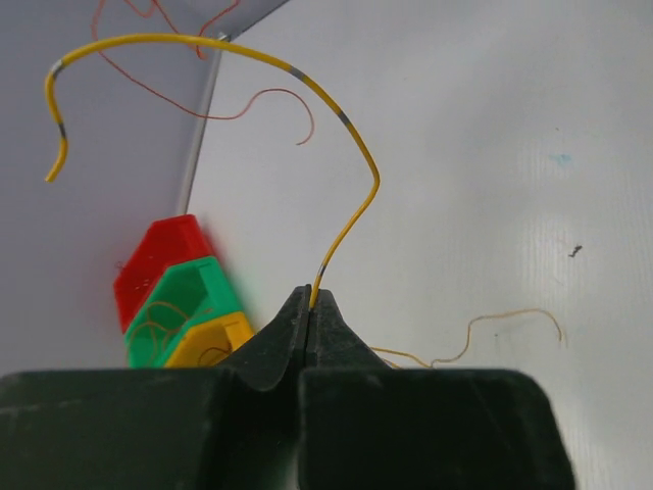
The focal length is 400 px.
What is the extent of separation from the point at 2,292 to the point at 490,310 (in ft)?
2.094

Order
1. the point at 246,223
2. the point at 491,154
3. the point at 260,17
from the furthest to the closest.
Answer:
the point at 260,17 → the point at 246,223 → the point at 491,154

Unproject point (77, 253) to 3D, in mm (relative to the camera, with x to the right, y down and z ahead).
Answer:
(-406, 5, 636)

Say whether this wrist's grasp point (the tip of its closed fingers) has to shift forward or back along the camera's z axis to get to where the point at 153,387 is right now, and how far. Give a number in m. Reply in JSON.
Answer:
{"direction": "back", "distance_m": 0.117}

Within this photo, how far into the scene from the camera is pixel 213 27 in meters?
0.885

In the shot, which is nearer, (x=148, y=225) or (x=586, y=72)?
(x=586, y=72)

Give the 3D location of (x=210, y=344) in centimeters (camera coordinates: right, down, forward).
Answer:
(-15.2, 12.0, 51.0)

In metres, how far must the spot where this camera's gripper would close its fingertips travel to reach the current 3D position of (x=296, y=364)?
0.071

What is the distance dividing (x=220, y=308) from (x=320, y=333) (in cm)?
44.8

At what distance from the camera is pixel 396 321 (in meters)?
0.403

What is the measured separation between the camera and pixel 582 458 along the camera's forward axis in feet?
0.920

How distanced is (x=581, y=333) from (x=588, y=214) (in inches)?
3.77

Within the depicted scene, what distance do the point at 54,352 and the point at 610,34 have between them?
0.792 meters

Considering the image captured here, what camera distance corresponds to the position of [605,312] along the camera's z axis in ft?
0.969

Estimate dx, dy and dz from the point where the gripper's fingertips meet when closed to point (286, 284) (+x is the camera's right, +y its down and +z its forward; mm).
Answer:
(-50, 27, 370)

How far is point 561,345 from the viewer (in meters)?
0.307

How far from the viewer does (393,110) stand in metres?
0.486

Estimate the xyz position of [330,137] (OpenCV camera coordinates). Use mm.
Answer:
(1, -155, 545)

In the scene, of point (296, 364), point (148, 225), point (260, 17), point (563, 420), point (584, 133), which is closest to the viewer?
point (296, 364)

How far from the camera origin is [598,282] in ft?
0.996

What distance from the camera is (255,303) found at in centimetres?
54.7

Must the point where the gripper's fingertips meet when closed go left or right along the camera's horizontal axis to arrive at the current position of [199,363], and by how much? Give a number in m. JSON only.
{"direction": "left", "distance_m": 0.165}

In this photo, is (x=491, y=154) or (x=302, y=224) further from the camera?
(x=302, y=224)

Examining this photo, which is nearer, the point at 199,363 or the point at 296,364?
the point at 296,364

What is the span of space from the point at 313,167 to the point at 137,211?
0.371m

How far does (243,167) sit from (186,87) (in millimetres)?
300

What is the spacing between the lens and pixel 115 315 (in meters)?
0.674
